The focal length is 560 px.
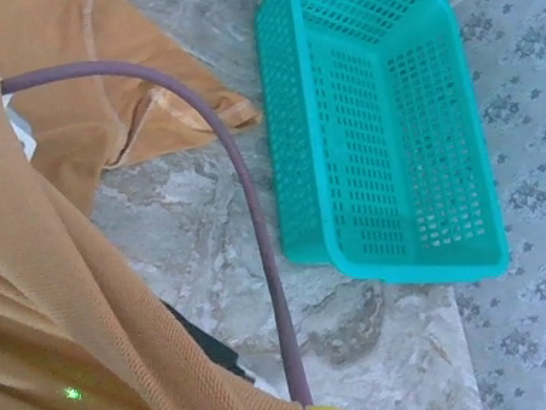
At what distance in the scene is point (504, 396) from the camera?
695 millimetres

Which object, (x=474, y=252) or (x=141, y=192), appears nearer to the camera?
(x=141, y=192)

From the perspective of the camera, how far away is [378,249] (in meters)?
0.625

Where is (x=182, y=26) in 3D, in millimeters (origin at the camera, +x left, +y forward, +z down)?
(89, 562, -176)

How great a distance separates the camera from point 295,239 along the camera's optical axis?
1.698 ft

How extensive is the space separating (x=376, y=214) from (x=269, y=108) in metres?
0.176

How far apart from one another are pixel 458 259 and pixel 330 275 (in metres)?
0.151

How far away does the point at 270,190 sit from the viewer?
1.844ft

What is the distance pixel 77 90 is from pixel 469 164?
1.364ft

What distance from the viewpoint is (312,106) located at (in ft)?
1.564

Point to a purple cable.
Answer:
(253, 214)

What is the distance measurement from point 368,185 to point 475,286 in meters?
0.220

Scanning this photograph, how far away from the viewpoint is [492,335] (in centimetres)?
70.7

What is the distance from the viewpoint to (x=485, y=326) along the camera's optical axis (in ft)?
2.343

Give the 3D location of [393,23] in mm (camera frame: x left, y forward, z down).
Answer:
(-149, 691, -223)

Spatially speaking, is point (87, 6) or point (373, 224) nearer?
point (87, 6)

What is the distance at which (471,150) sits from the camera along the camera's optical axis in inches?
24.57

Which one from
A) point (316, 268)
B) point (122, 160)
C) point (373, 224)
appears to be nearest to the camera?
point (122, 160)
